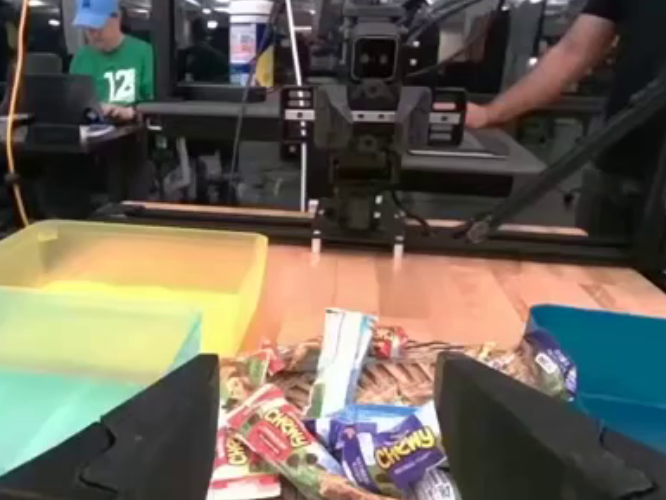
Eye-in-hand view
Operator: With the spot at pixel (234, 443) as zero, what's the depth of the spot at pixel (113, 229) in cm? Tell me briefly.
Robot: By about 26.5 centimeters.
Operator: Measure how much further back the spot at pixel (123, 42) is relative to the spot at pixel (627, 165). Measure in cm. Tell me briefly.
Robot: Around 186.7 centimeters deeper.
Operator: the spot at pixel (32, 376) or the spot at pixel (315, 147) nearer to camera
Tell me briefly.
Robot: The spot at pixel (32, 376), by the look of it.
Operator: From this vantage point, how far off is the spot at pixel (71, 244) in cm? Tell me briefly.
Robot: Depth: 59.0 centimeters.
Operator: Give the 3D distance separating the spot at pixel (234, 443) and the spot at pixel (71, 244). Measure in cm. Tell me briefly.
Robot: Roughly 37.4 centimeters.
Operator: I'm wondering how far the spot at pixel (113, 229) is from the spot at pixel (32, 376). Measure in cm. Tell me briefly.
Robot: ~21.7 centimeters
